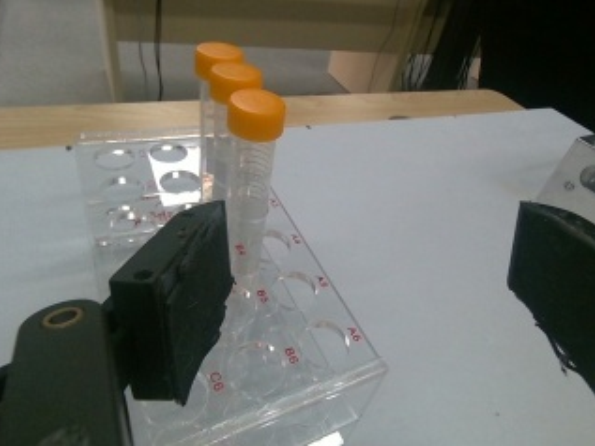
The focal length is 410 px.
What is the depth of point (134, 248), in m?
0.149
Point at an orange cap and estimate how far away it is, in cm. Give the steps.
Pixel: (254, 113)
Edge pixels: (228, 115), (284, 115)
Size in the image = 284 - 228 = 56 px
Real size ≈ 2.0 cm
Depth = focal length * real size / size in the image = 410 * 2.0 / 56 = 14.6 cm
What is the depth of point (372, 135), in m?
0.403
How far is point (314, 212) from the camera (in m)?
0.297
